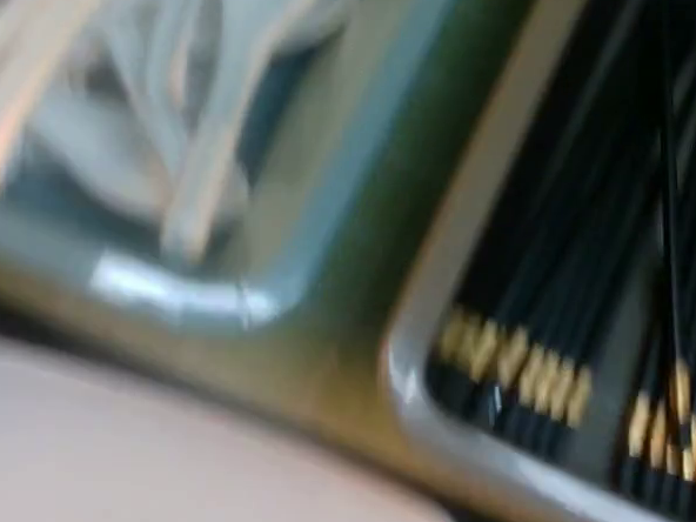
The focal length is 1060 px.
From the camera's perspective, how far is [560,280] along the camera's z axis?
419 millimetres

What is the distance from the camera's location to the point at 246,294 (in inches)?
12.50

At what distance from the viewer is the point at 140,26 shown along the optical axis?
35.0 cm

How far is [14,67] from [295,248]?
9.9 centimetres

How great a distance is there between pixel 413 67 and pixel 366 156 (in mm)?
33

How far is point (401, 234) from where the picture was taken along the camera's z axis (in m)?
0.41

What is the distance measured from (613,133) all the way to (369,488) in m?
0.18

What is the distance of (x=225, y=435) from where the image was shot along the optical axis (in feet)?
1.24

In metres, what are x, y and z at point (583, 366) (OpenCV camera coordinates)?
(0.092, 0.042, 0.411)

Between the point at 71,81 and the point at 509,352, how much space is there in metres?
0.18

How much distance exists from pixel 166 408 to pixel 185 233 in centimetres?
7.1

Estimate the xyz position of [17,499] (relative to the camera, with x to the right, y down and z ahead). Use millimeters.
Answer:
(-105, 76, 361)

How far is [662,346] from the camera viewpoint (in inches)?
16.64

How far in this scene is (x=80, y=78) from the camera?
35.6 centimetres

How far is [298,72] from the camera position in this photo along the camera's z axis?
393 mm

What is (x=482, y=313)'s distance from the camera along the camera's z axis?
1.343 feet

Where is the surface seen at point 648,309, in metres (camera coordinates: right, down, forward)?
(0.123, 0.020, 0.426)

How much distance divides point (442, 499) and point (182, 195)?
0.465ft
